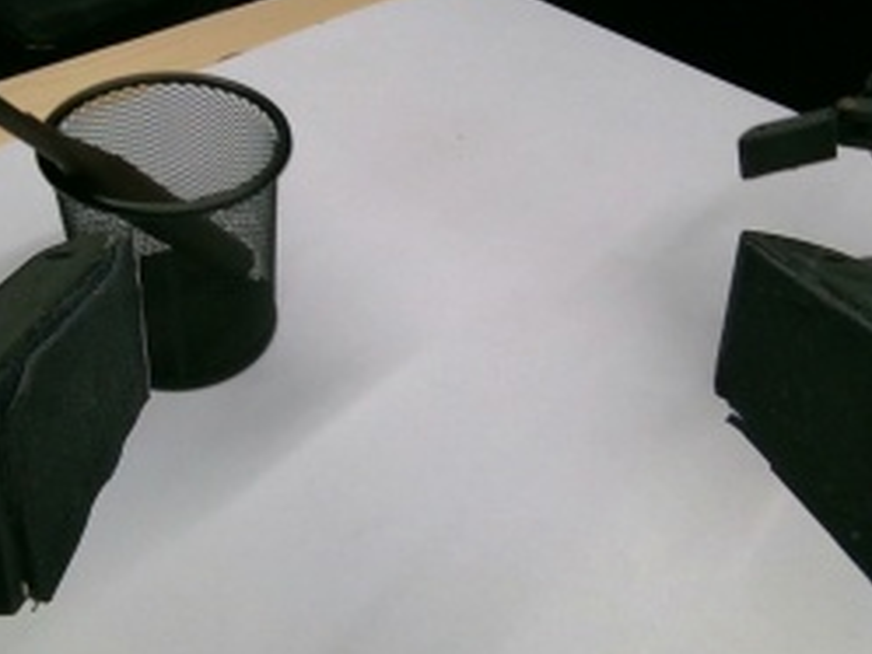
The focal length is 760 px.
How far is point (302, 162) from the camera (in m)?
0.442
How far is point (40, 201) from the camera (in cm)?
39.3
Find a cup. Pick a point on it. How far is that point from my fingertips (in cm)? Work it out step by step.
Where the fingertips would meet: at (451, 286), depth ≈ 11.2 cm
Cup: at (190, 124), depth ≈ 31.3 cm
Ahead = object depth - fingertip depth = 31.3 - 11.2 = 20.1 cm
Right of the fingertips ≈ -8.9 cm
Down from the fingertips ≈ -6.3 cm
Total distance = √(ahead² + right² + down²) = √(20.1² + (-8.9)² + (-6.3)²) = 22.9 cm
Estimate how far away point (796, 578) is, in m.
0.284
